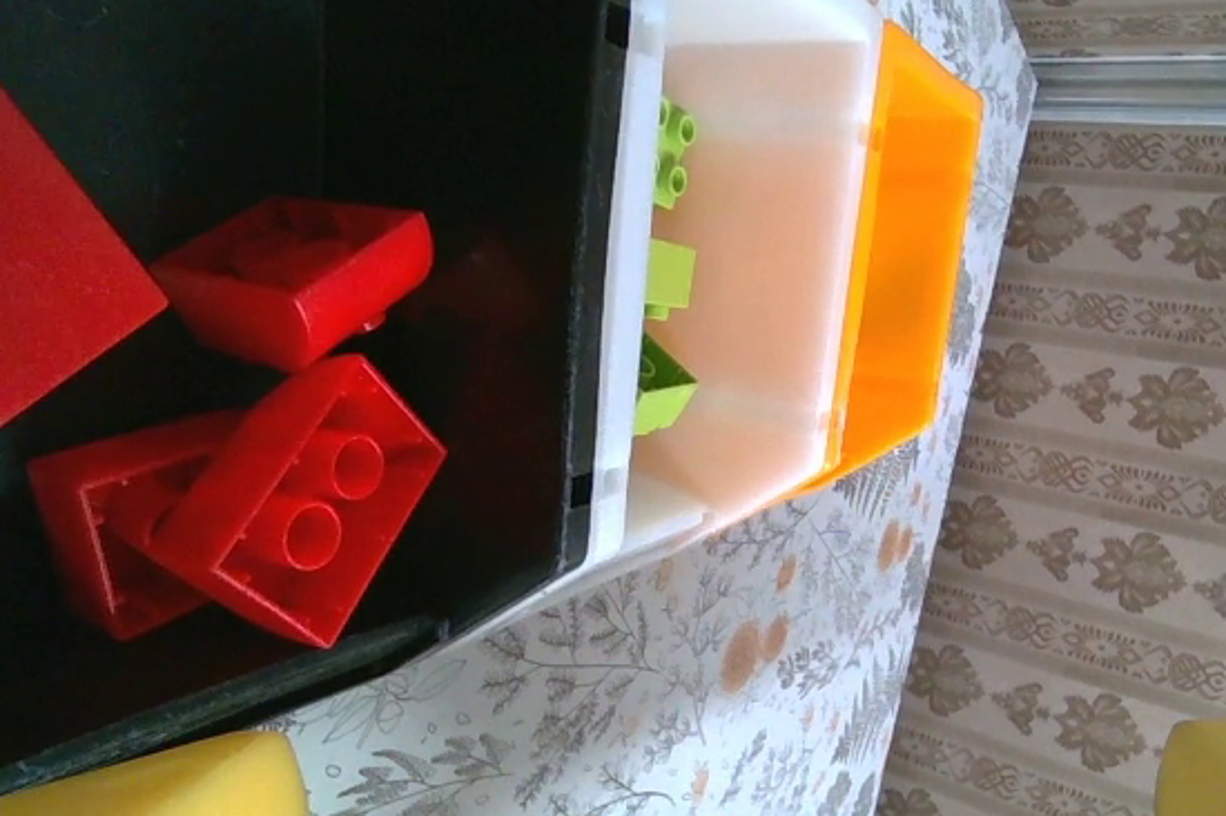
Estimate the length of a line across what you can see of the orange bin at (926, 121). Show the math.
Physical size: about 16.9 cm
Edge pixels: (866, 462), (937, 63)
Size in the image = sqrt((937 - 866)^2 + (462 - 63)^2) = 405 px
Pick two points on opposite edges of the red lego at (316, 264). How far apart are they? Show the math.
Physical size: about 4.9 cm
Edge pixels: (197, 333), (410, 211)
Size in the image = sqrt((410 - 197)^2 + (333 - 211)^2) = 245 px
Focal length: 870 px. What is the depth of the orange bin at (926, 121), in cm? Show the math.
Distance = focal length * physical size / size in the image = 870 * 16.9 / 405 = 36.3 cm
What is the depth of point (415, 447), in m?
0.183
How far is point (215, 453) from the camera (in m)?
0.161
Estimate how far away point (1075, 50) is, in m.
0.710
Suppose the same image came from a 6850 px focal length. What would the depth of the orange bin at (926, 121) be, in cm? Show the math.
Distance = focal length * physical size / size in the image = 6850 * 16.9 / 405 = 285.8 cm
